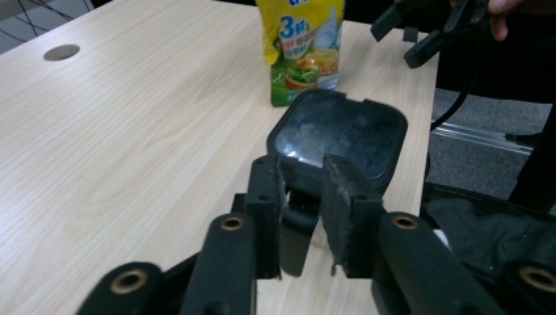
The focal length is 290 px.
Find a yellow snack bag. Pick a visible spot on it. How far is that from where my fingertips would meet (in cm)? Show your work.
Where the fingertips would meet: at (302, 176), depth ≈ 11.4 cm
Yellow snack bag: at (302, 22), depth ≈ 26.7 cm
Ahead = object depth - fingertip depth = 26.7 - 11.4 = 15.3 cm
Right of the fingertips ≈ 1.3 cm
Down from the fingertips ≈ -13.4 cm
Distance = sqrt(ahead^2 + right^2 + down^2) = sqrt(15.3^2 + 1.3^2 + (-13.4)^2) = 20.4 cm
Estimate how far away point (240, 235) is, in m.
0.07
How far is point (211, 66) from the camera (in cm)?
38.7
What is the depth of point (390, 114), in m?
0.16
